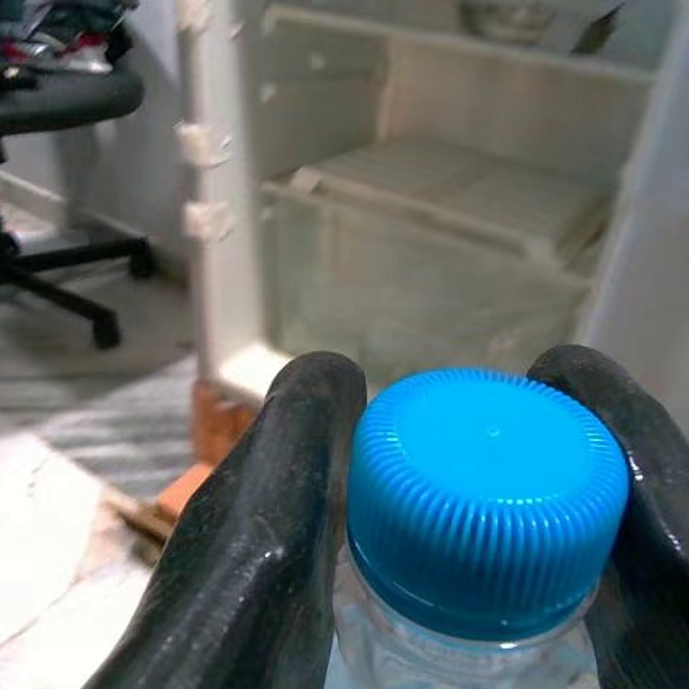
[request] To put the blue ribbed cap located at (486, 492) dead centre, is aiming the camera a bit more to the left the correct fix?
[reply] no
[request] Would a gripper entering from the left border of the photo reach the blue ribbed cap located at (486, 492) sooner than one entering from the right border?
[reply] no
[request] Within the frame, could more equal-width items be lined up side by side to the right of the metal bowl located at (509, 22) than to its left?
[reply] no
